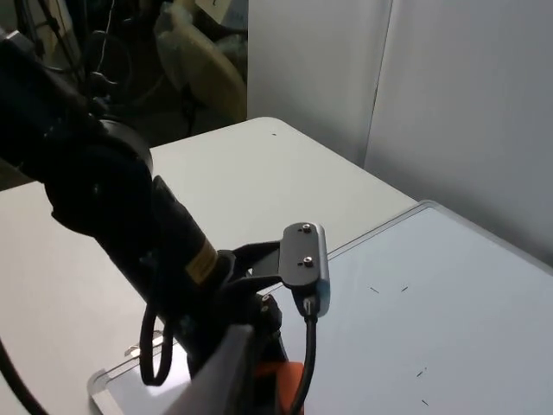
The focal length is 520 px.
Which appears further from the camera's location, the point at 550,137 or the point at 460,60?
the point at 460,60

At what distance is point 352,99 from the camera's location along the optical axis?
1.003 meters

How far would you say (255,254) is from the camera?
0.379 m

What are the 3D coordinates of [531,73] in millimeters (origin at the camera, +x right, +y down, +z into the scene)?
(342, -199, 710)

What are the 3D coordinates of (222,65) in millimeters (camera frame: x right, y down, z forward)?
(-199, -588, 1973)

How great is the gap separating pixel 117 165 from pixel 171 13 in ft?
6.713

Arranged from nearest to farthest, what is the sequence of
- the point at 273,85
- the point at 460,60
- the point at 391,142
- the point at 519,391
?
1. the point at 519,391
2. the point at 460,60
3. the point at 391,142
4. the point at 273,85

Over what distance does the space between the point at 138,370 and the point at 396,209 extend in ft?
1.597

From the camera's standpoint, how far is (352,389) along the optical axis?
1.872 ft

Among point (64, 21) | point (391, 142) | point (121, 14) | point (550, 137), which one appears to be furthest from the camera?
point (121, 14)

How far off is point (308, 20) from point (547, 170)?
1.746 feet

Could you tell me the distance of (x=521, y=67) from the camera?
28.28 inches

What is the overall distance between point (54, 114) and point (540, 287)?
2.182ft

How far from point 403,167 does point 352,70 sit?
202mm

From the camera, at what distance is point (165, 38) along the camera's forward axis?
2158 millimetres

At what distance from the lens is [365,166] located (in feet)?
3.415

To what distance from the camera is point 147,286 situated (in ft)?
1.048

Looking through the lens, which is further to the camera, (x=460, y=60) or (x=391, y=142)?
(x=391, y=142)

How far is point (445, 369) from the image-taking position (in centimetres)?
59.9

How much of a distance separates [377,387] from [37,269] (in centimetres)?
46.1

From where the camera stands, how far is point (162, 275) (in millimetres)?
314

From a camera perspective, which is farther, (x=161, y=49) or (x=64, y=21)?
(x=64, y=21)

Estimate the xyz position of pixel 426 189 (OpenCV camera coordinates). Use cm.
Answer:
(26.5, -5.8, 93.0)
